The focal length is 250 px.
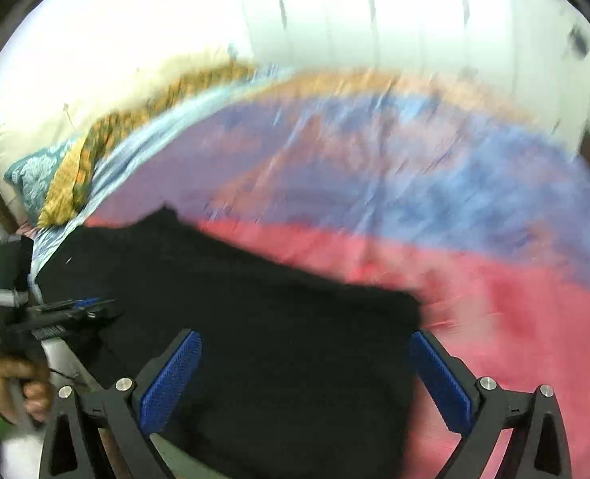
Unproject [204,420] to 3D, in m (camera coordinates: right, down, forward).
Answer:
(-0.065, 0.123, 0.128)

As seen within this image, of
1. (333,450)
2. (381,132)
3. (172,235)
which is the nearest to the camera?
(333,450)

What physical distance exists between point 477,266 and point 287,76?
1.554 metres

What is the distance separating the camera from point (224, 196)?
1.245 feet

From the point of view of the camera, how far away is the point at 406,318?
0.575 feet

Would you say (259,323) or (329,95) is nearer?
(259,323)

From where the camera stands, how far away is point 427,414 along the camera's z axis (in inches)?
4.68

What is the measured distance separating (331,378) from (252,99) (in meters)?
1.051

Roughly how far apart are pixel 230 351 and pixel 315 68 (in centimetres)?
236.6

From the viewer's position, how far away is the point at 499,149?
37.0cm

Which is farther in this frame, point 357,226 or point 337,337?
point 357,226

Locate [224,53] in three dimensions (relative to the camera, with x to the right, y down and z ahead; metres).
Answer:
(-0.505, -1.328, 1.326)

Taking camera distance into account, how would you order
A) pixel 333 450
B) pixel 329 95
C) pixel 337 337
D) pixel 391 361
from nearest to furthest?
pixel 333 450 < pixel 391 361 < pixel 337 337 < pixel 329 95

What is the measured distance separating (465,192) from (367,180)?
0.490ft

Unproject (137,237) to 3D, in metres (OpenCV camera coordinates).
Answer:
(-0.242, -0.008, 0.323)

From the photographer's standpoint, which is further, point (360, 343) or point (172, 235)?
point (172, 235)

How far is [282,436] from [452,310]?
0.171m

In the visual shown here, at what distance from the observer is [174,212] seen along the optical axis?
0.328m

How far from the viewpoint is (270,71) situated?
1370 mm

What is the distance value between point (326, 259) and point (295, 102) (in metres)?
0.700

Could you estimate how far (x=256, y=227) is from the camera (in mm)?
307

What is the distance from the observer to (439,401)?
0.213 ft

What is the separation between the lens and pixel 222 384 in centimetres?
15.0
